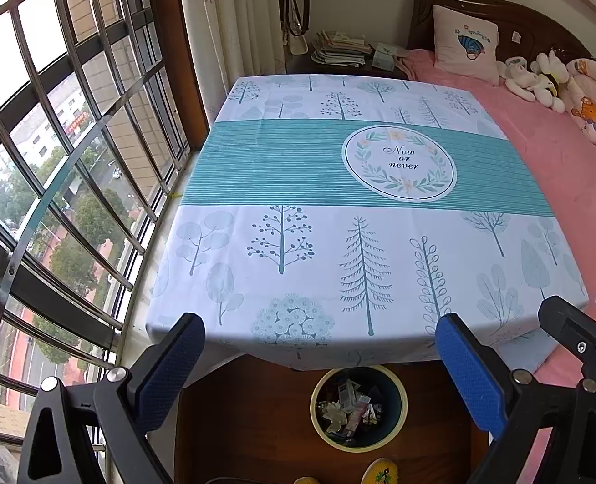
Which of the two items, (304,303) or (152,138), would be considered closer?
(304,303)

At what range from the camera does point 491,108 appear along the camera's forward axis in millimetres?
815

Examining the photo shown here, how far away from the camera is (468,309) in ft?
0.950

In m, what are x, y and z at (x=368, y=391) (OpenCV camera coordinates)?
(0.200, 0.444, 0.724)

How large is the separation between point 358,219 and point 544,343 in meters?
0.427

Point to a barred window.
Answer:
(45,156)

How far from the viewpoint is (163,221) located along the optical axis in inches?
32.97

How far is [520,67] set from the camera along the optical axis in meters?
0.941

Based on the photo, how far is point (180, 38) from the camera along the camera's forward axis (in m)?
0.629

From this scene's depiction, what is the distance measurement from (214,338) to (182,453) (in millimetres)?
743

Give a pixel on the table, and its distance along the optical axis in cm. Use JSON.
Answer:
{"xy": [318, 166], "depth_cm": 43.6}

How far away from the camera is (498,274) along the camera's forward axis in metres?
0.311

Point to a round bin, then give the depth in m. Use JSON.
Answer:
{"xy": [394, 425], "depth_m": 0.562}

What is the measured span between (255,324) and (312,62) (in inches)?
49.34

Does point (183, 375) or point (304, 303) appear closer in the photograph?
point (183, 375)

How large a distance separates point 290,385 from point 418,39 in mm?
1705

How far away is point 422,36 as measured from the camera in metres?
1.066

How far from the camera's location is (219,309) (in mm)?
312

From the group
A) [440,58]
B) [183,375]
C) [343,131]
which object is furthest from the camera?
[440,58]

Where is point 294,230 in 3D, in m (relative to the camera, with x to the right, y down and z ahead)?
(-0.005, -0.015, 0.368)
